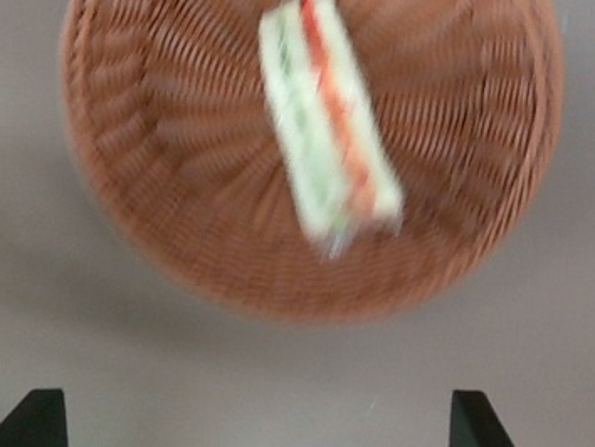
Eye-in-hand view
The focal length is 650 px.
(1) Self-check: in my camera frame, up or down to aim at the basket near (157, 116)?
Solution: Up.
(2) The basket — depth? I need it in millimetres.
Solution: 440 millimetres.
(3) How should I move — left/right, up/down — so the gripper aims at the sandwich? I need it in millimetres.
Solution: Right: 23 millimetres, up: 57 millimetres.
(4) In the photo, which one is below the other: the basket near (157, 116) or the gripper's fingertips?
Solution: The gripper's fingertips.
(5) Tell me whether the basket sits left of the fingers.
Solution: Yep.
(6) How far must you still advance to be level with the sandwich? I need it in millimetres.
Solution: 189 millimetres.
